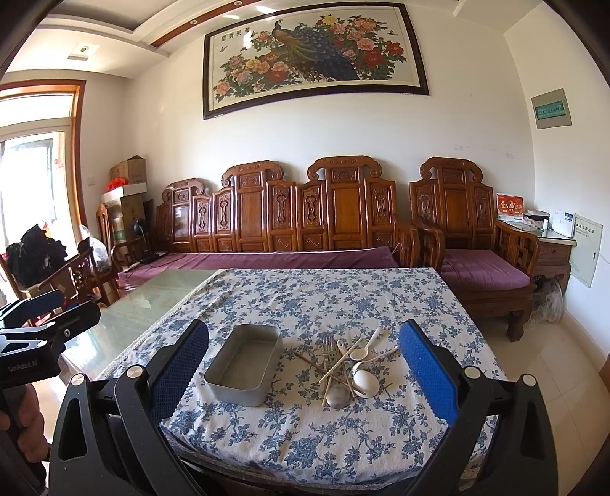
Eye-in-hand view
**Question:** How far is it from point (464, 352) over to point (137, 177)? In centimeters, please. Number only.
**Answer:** 266.8

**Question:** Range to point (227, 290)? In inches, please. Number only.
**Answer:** 34.3

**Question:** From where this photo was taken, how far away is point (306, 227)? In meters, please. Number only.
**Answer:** 1.644

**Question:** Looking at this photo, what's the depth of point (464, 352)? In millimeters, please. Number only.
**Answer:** 430

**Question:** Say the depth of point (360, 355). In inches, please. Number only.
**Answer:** 19.5

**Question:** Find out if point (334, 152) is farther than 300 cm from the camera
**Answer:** No.

